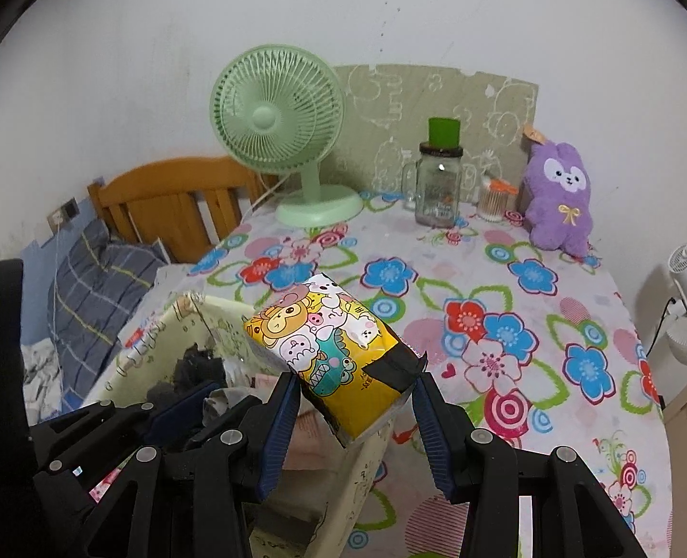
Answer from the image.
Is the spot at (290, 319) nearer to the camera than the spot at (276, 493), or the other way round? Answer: The spot at (290, 319).
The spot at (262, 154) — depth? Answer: 42.1 centimeters.
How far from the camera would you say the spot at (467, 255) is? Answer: 42.2 centimeters.
